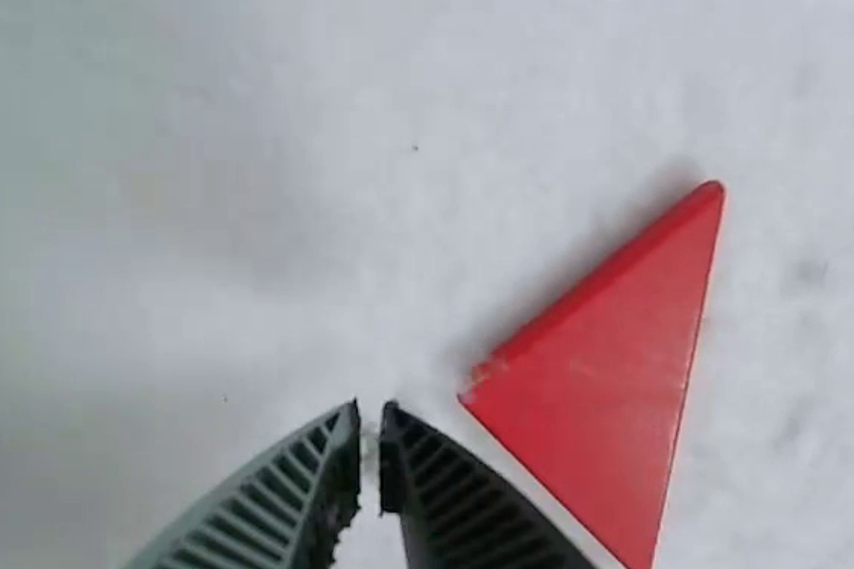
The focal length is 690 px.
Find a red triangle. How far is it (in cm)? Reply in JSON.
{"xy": [579, 396], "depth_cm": 15.2}
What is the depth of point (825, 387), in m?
0.152
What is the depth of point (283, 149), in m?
0.138
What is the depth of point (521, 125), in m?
0.135
